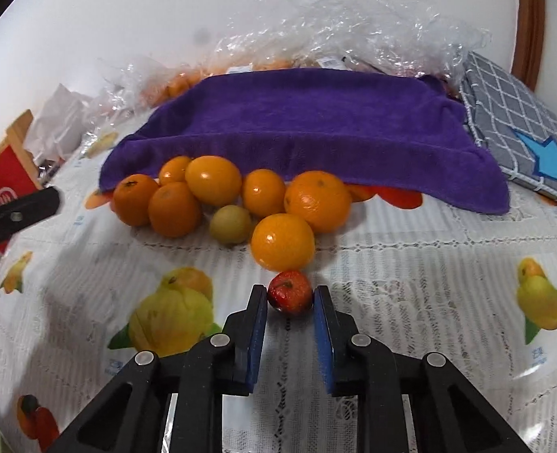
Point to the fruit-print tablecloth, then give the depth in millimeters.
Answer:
[426, 277], 126 millimeters

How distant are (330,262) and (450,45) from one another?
367 millimetres

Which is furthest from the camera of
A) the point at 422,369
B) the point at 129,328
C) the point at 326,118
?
the point at 326,118

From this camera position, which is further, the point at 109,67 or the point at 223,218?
the point at 109,67

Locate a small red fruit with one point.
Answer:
(289, 291)

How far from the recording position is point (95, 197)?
22.0 cm

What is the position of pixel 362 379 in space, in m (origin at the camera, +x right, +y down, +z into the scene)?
(0.025, 0.047, 0.063)

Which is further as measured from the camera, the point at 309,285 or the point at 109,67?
the point at 109,67

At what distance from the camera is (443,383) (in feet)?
0.163

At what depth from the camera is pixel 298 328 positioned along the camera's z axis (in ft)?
0.389

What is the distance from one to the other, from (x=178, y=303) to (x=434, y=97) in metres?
0.315

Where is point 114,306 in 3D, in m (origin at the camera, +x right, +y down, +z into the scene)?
(-0.110, 0.052, 0.134)

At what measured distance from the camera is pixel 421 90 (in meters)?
0.255

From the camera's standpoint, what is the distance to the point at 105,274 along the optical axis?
0.153m

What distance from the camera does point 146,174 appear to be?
0.734ft

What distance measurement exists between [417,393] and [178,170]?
202 millimetres

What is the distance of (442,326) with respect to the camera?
10.4 centimetres

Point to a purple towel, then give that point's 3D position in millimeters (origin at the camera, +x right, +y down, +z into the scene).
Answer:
[305, 123], at (28, -110, 250)

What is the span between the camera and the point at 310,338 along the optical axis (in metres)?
0.114

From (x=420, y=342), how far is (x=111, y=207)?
0.266 m
